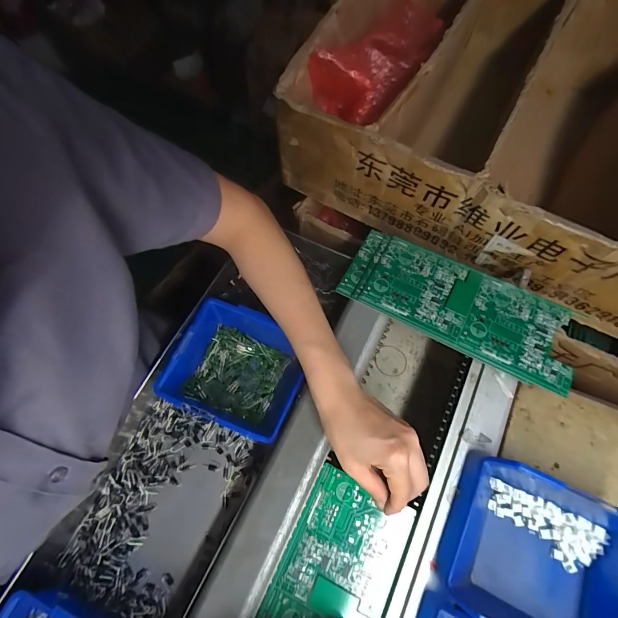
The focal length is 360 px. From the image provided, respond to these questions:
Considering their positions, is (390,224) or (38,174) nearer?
(38,174)

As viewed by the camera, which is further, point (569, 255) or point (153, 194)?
point (569, 255)

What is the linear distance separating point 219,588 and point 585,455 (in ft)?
1.181

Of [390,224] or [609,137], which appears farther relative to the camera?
[609,137]

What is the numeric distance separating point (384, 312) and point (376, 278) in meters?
0.040

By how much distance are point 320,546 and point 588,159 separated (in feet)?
2.214

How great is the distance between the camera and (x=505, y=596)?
12.04 inches

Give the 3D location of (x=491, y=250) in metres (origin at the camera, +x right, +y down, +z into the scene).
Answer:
(0.212, -0.068, 0.414)

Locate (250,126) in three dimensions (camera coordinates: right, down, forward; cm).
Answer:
(-24.1, -75.0, 146.5)

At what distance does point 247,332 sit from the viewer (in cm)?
42.9

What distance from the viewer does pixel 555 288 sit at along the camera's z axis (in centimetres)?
42.1

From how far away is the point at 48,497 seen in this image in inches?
9.29

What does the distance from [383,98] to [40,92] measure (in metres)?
0.401

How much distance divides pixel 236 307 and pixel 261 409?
0.390ft

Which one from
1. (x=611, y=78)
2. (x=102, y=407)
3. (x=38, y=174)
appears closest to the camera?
(x=38, y=174)

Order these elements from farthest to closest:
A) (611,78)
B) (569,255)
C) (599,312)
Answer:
(611,78) > (599,312) > (569,255)

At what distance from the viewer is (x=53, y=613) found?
0.290m

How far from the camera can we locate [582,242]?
1.101 feet

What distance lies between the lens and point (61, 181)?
21.0cm

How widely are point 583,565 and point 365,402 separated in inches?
9.14

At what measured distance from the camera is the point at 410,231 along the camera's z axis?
46.7 cm

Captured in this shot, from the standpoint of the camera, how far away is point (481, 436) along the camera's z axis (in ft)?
1.138

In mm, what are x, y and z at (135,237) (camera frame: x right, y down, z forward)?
(-136, -56, 279)
